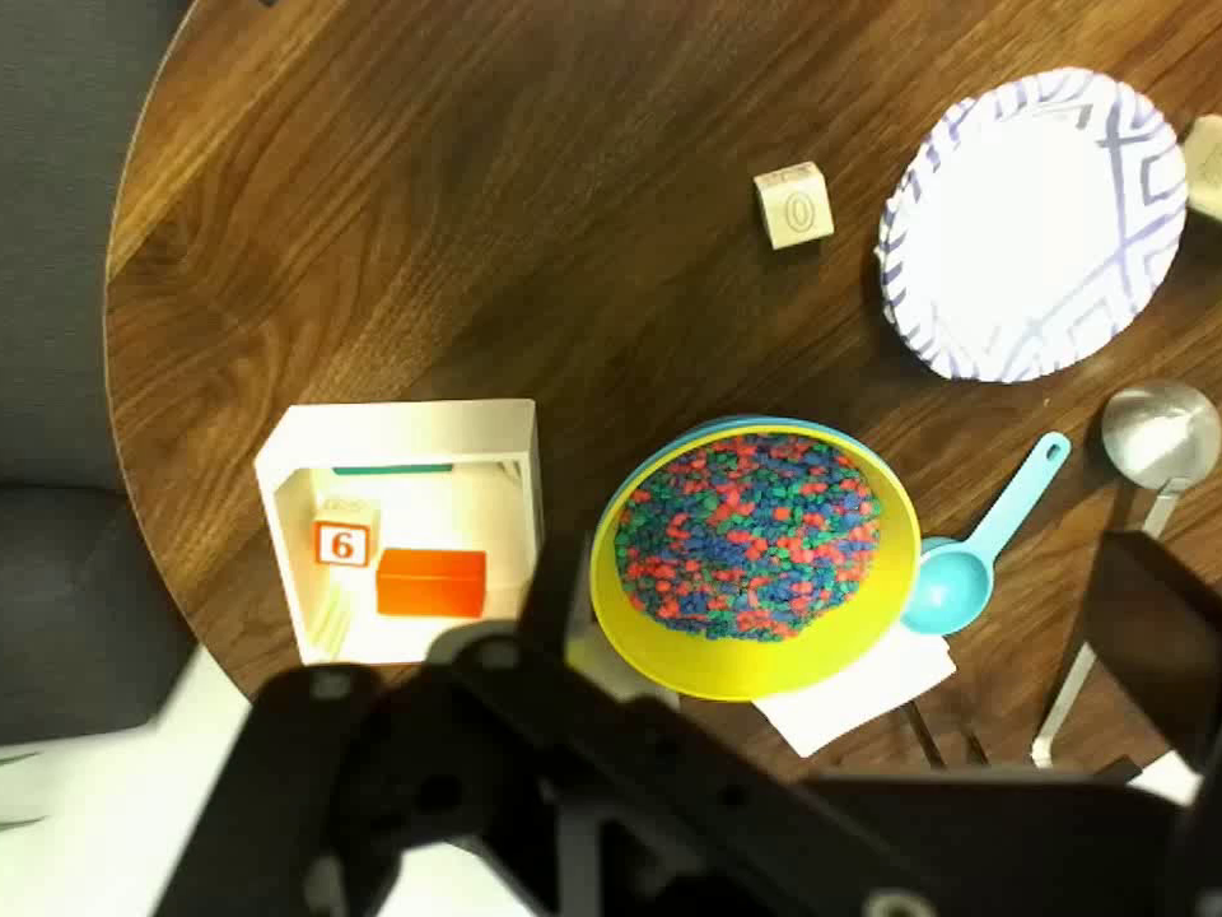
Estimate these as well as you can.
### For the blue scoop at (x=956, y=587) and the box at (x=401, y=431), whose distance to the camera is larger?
blue scoop

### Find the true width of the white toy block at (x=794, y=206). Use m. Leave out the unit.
0.032

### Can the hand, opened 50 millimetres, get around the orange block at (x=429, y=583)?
yes

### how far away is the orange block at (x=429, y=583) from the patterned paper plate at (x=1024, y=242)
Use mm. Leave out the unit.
369

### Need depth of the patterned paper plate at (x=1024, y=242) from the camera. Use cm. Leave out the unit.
47.3

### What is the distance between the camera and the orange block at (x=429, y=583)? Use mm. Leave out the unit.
534

